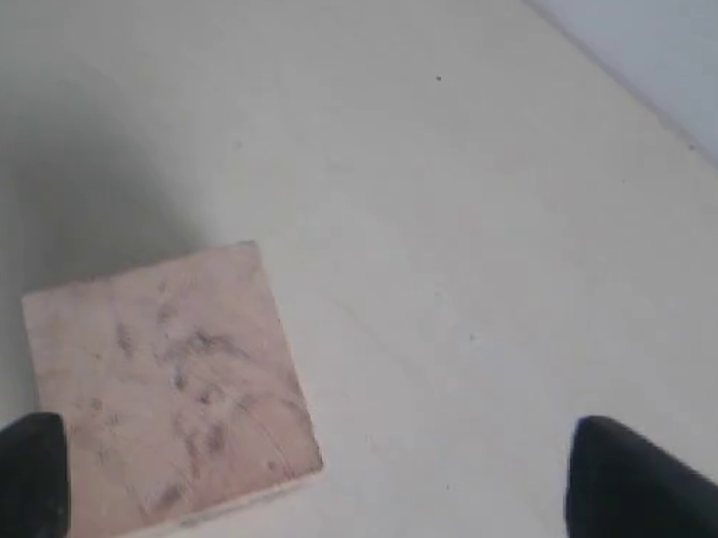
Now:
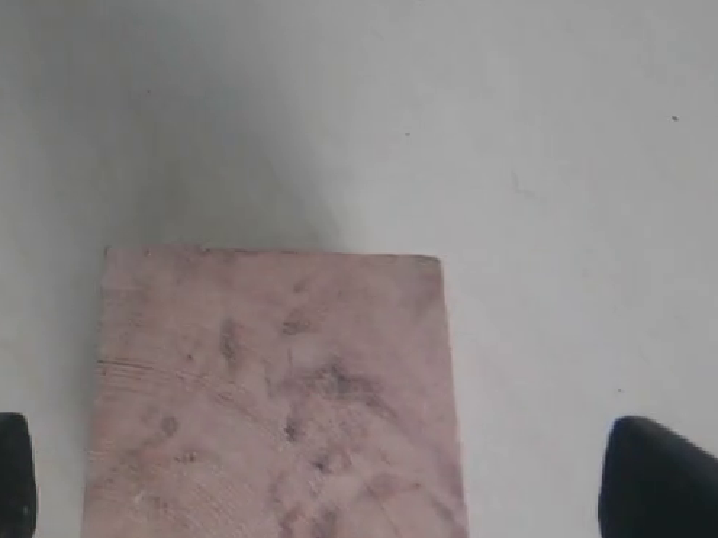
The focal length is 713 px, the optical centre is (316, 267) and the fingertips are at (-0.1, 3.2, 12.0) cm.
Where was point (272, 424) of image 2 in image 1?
[165, 383]
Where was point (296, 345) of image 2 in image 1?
[169, 327]
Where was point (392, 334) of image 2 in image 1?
[233, 301]
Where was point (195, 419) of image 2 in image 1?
[112, 396]
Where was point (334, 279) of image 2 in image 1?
[185, 275]
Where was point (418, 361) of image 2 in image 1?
[254, 314]
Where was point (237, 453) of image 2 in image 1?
[146, 408]
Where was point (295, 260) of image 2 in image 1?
[154, 269]
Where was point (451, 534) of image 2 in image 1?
[298, 417]
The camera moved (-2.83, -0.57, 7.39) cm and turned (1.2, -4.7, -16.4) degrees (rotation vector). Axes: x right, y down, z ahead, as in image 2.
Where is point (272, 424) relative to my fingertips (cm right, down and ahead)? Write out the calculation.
Same point in image 1: (165, 383)
Lens distortion: small
Without the rotation = (165, 383) rotated by (-1.2, 4.7, 16.4) degrees = (196, 358)
Shift in x = 196 - 272 = -76 px
Pixels from centre = 196 - 316 = -120 px
Depth = (focal length * move right - pixels from centre * move ahead) / shift = (713 * (-2.83) - (-120) * 7.39) / (-76) = (-2017.79 - (-886.8)) / (-76) = -1130.99 / (-76) = 14.9 cm
Right of the camera = (x - centre x) * depth / focal length = (272 - 316) * 14.9 / 713 = -0.9 cm
Down from the camera = (y - centre y) * depth / focal length = (424 - 267) * 14.9 / 713 = 3.3 cm
Offset = (right, down, depth) - fingertips = (-0.9, 3.3, 14.9) - (-0.1, 3.2, 12.0) = (-0.8, 0.1, 2.9) cm
Would closing now pinch that exact spot? no
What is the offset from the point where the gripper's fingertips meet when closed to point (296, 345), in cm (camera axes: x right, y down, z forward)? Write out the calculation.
Same point in image 1: (169, 327)
Lens distortion: small
Without the rotation = (169, 327) rotated by (-1.2, 4.7, 16.4) degrees = (215, 306)
Shift in x = 215 - 296 = -81 px
Pixels from centre = 215 - 316 = -101 px
Depth = (focal length * move right - pixels from centre * move ahead) / shift = (713 * (-2.83) - (-101) * 7.39) / (-81) = (-2017.79 - (-746.39)) / (-81) = -1271.4 / (-81) = 15.7 cm
Right of the camera = (x - centre x) * depth / focal length = (296 - 316) * 15.7 / 713 = -0.4 cm
Down from the camera = (y - centre y) * depth / focal length = (345 - 267) * 15.7 / 713 = 1.7 cm
Offset = (right, down, depth) - fingertips = (-0.4, 1.7, 15.7) - (-0.1, 3.2, 12.0) = (-0.3, -1.5, 3.7) cm
Would closing now pinch that exact spot? no
